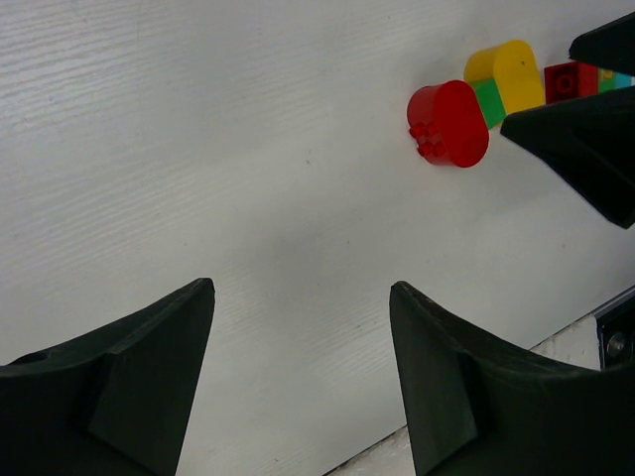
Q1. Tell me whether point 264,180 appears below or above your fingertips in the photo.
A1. above

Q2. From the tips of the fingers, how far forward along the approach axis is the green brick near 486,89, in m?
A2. 0.178 m

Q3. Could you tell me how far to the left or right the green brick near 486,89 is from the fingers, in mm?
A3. 128 mm to the right

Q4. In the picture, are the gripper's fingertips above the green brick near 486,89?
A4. no

